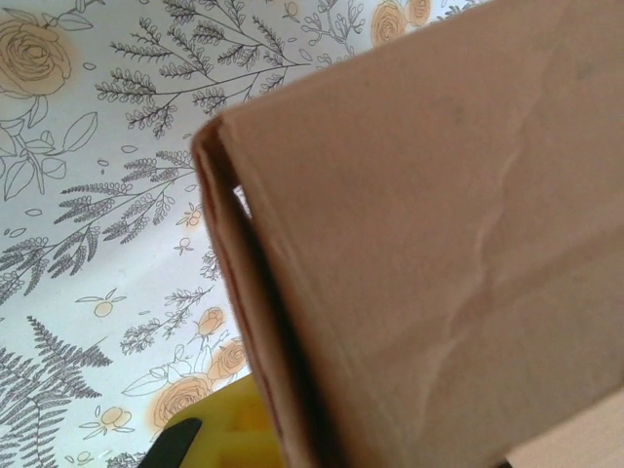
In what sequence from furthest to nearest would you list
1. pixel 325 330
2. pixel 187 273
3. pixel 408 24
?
pixel 408 24 → pixel 187 273 → pixel 325 330

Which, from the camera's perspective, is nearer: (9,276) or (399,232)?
(399,232)

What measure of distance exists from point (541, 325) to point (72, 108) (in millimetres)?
183

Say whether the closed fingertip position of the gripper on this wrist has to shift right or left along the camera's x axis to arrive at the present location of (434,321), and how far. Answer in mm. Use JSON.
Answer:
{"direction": "right", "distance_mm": 17}

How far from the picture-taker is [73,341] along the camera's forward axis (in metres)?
0.19

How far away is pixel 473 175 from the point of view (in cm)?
6.5

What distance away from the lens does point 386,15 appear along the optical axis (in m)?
0.27

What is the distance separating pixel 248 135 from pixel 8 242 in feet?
0.49

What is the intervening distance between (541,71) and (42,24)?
17.2cm

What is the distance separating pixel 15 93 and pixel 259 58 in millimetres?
115

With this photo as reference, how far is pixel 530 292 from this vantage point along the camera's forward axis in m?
0.06

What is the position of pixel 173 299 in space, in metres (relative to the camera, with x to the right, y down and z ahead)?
(-0.081, 0.037, 0.217)

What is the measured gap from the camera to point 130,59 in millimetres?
167

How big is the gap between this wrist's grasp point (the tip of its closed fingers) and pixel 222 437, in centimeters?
3.9

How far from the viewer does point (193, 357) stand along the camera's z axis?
23.9cm

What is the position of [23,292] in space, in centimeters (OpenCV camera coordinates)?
(-12.8, 2.6, 16.5)

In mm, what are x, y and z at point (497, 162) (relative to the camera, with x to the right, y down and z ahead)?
(32, -13, 65)

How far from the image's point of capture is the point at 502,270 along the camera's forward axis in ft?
0.20

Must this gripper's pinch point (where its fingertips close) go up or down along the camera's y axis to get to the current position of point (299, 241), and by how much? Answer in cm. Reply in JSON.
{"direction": "up", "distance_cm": 3.3}

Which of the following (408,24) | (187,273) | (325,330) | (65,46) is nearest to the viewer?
(325,330)

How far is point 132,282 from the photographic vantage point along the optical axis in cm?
19.8

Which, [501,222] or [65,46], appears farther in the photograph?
[65,46]

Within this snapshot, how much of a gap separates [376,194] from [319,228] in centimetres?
1.1

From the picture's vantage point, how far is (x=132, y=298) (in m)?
0.20

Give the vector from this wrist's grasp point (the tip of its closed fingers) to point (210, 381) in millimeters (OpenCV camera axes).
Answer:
(-72, 64, 160)
